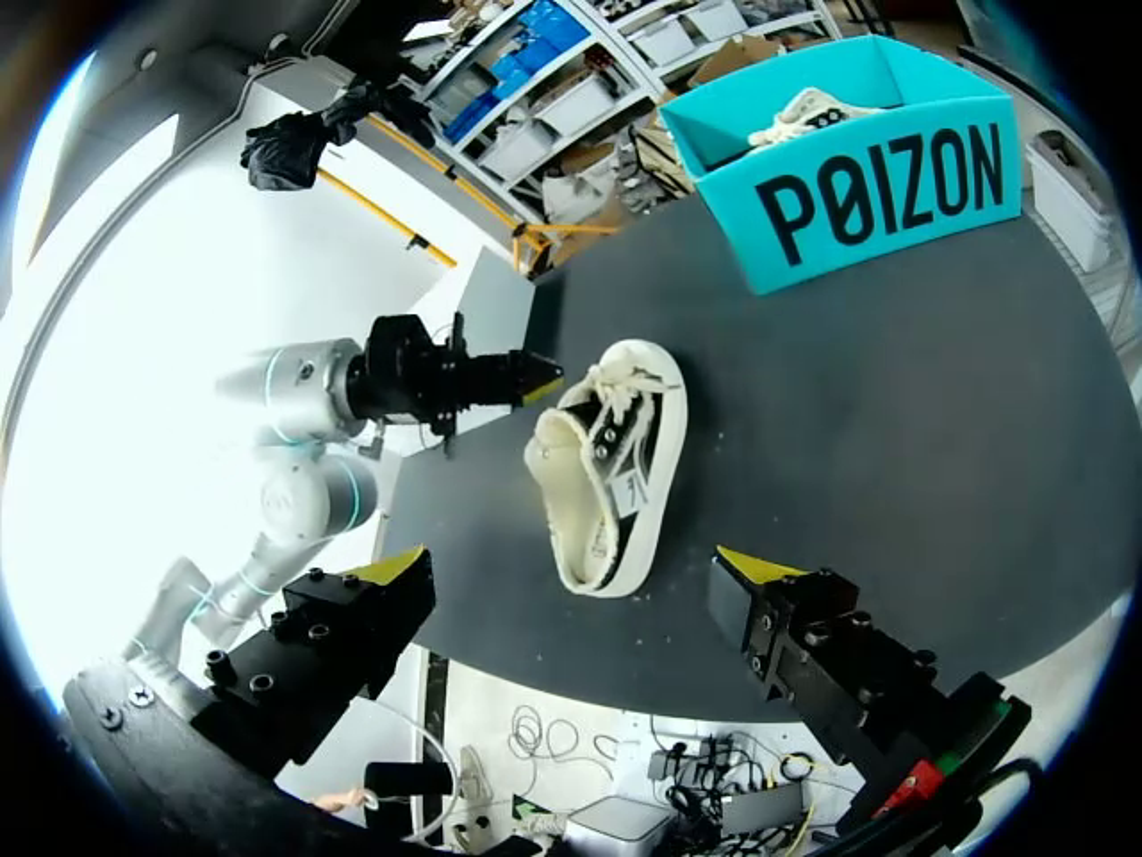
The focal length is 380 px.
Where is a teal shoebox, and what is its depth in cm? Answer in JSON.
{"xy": [843, 195], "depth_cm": 22.2}
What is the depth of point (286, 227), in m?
1.29
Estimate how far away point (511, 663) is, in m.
0.37
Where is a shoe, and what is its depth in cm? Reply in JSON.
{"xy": [600, 456], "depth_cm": 30.1}
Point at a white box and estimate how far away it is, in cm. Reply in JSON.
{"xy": [589, 99], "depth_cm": 146.0}
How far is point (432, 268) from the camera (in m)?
1.93
